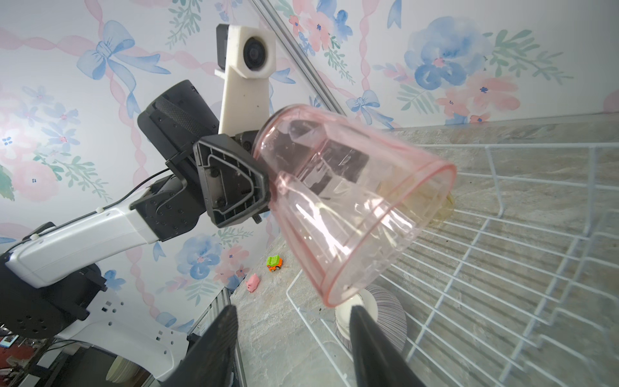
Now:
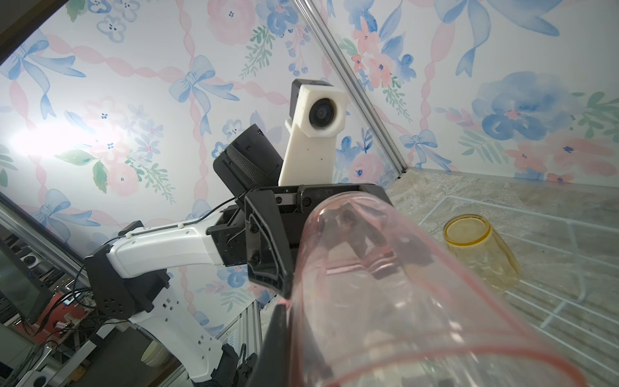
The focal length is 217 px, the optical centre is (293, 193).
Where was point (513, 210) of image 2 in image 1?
[446, 152]
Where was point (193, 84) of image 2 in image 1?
[108, 56]
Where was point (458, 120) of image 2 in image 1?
[394, 75]
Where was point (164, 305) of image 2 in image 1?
[104, 309]
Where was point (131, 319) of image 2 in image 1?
[63, 335]
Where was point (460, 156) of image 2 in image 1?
[400, 112]
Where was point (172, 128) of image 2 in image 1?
[91, 112]
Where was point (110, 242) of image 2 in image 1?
[11, 250]
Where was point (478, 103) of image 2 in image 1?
[409, 55]
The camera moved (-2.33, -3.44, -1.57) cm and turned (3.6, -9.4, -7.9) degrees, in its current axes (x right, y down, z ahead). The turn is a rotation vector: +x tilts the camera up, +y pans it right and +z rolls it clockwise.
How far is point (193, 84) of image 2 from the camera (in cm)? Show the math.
Same point in image 1: (108, 56)
Lens distortion: small, but non-square pixels can throw off triangulation
Depth ≈ 63.1 cm
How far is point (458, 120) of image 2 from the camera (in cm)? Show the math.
Same point in image 1: (394, 75)
Lens distortion: small, but non-square pixels can throw off triangulation
Depth ≈ 52.1 cm
